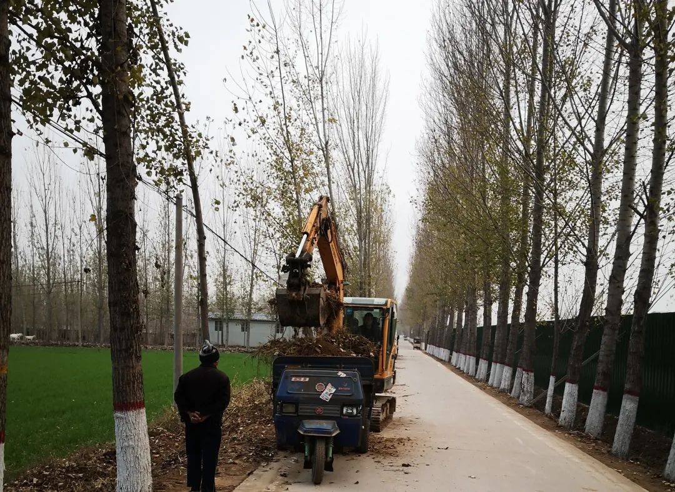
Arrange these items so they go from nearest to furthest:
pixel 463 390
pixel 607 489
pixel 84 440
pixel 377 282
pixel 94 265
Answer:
pixel 607 489 < pixel 84 440 < pixel 463 390 < pixel 377 282 < pixel 94 265

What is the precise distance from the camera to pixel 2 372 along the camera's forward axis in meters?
5.86

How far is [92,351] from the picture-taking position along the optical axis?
168 feet

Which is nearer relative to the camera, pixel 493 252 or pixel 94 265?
pixel 493 252

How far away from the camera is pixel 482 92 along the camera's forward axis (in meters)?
17.7

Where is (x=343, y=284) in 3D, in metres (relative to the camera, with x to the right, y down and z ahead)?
(0.12, 0.79, 13.16)

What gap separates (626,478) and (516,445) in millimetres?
2644

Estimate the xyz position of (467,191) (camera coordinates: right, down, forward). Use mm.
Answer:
(4440, -1842, 21688)

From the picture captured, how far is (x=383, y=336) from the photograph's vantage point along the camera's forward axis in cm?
1451

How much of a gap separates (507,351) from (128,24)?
20090 mm

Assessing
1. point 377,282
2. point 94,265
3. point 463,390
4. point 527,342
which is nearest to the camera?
point 527,342

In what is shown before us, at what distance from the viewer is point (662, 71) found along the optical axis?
37.4 ft

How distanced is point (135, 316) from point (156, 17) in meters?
4.54

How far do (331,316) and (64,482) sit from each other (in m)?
5.09

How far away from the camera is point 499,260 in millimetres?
20609

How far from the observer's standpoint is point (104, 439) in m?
12.7

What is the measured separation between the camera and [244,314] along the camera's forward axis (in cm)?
7106

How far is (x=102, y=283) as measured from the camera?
57.1 meters

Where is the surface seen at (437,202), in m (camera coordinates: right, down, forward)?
(4.39, -1.91, 28.03)

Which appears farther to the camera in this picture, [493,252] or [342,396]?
[493,252]

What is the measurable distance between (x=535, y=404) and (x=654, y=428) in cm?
799

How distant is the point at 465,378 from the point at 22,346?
4001 cm

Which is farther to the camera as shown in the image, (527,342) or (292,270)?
(527,342)
